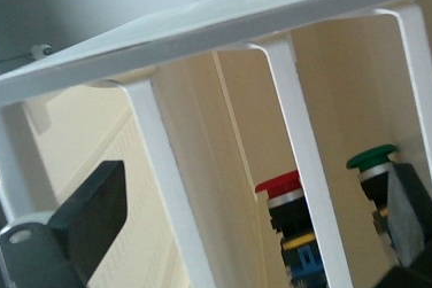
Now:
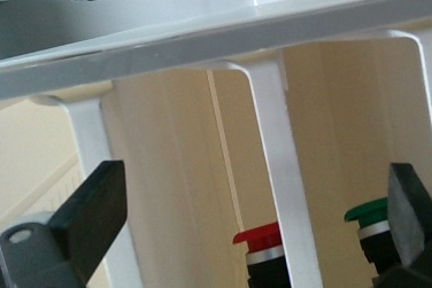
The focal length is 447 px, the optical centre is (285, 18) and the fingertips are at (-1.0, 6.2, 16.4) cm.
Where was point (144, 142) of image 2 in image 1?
[179, 112]
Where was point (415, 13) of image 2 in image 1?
out of view
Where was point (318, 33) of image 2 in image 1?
[319, 16]
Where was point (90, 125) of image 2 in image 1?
[145, 100]
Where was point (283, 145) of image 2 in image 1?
[297, 106]
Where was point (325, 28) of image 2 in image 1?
[324, 11]
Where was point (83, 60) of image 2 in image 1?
[136, 50]
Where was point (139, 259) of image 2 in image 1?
[190, 203]
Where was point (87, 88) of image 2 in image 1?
[138, 72]
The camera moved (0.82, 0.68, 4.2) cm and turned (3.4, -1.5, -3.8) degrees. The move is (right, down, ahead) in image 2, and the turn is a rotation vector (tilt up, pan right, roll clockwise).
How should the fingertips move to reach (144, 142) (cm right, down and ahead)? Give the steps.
Same point in image 1: (179, 112)
Lens distortion: small
Without the rotation = (179, 112) rotated by (-3.4, 1.5, 3.8) degrees = (183, 132)
Shift in x = 183 − 144 = 39 px
Pixels from centre = 183 − 285 = -102 px
Depth = (focal length × move right − pixels from centre × move ahead) ÷ shift = (447 × 0.82 − (-102) × 4.2) ÷ 39 = (366.54 − (-428.4)) ÷ 39 = 794.94 ÷ 39 = 20.4 cm
Right of the camera = (x − centre x) × depth ÷ focal length = (144 − 285) × 20.4 ÷ 447 = -6.4 cm
Down from the camera = (y − centre y) × depth ÷ focal length = (142 − 18) × 20.4 ÷ 447 = 5.7 cm
Offset = (right, down, depth) − fingertips = (-6.4, 5.7, 20.4) − (-1.0, 6.2, 16.4) = (-5.4, -0.5, 4.0) cm
Between the fingers? no
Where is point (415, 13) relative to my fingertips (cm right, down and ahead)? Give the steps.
Same point in image 1: out of view, so can't triangulate
Depth ≈ 16.3 cm
Right of the camera = (x − centre x) × depth ÷ focal length = (415 − 285) × 16.3 ÷ 447 = 4.7 cm
Down from the camera = (y − centre y) × depth ÷ focal length = (13 − 18) × 16.3 ÷ 447 = -0.2 cm
Offset = (right, down, depth) − fingertips = (4.7, -0.2, 16.3) − (-1.0, 6.2, 16.4) = (5.7, -6.4, -0.1) cm
Between the fingers? no
